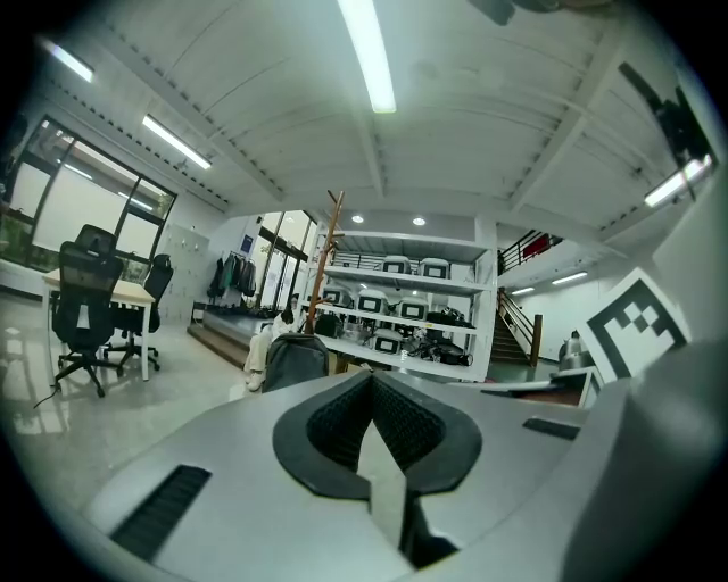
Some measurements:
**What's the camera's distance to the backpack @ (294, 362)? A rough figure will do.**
The backpack @ (294, 362) sits about 72 centimetres away.

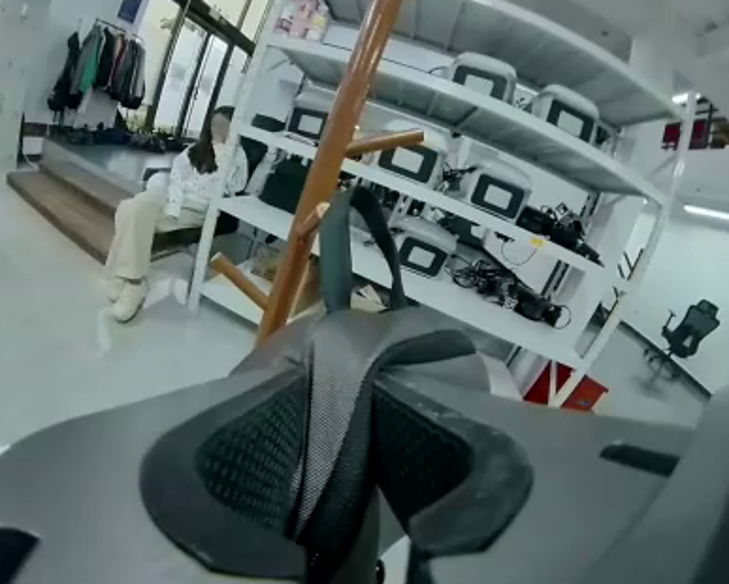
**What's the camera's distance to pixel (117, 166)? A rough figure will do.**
Pixel (117, 166) sits about 211 centimetres away.

